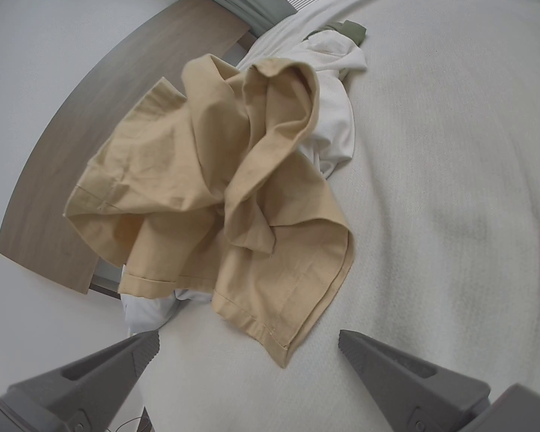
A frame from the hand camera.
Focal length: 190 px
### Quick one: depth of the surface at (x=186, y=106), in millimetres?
Approximately 128 millimetres.

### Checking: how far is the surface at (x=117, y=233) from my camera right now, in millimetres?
It's roughly 120 millimetres from the lens.

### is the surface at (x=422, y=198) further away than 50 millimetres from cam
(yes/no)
Yes.

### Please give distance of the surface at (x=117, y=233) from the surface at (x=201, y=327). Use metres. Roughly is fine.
It comes to 0.12 metres.

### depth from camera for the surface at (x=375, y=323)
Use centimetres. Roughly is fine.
The surface at (x=375, y=323) sits about 8 centimetres away.

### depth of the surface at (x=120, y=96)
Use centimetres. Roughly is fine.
Looks like 52 centimetres.

